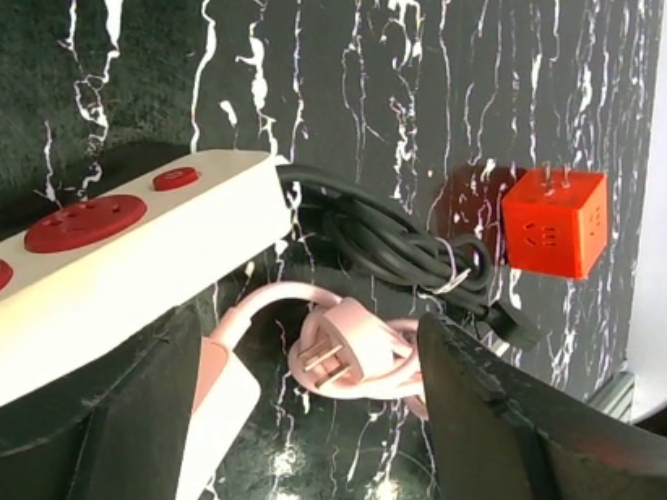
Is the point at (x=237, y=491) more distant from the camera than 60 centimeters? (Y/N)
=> N
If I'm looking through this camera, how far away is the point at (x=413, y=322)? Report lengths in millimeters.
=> That's 342 millimeters.
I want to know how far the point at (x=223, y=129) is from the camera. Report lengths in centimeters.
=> Close to 25.6 centimeters.
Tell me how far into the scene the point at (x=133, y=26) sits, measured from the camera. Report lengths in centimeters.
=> The depth is 21.7 centimeters.
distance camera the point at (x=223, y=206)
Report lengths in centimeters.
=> The camera is 20.0 centimeters from the point at (x=223, y=206).
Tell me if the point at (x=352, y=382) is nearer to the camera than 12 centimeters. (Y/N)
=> N
